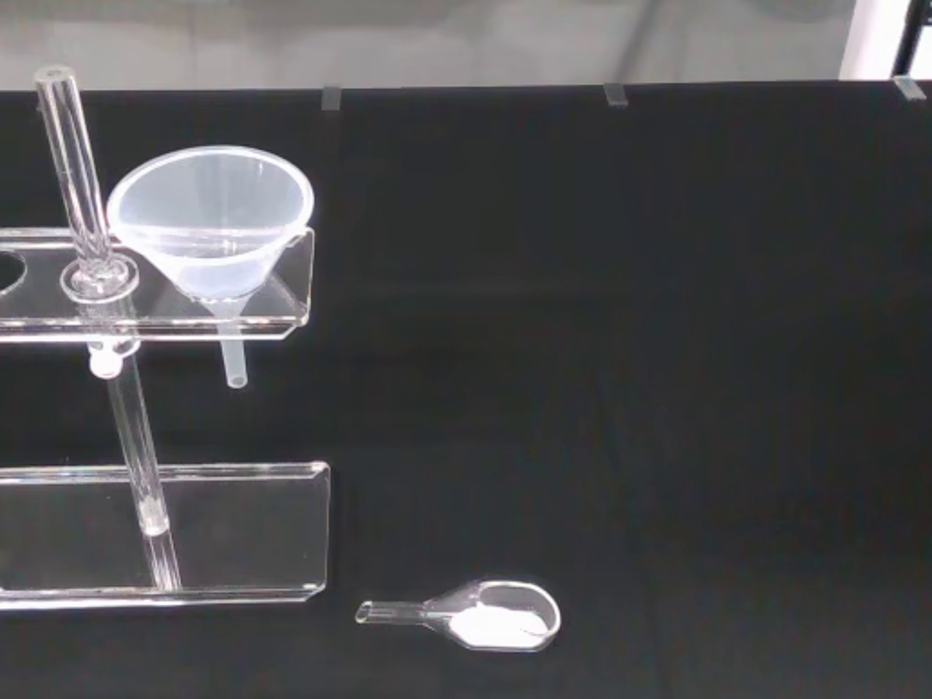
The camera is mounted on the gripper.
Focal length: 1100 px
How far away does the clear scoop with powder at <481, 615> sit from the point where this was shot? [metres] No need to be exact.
0.59 m
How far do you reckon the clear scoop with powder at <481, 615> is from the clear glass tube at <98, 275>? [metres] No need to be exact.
0.26 m
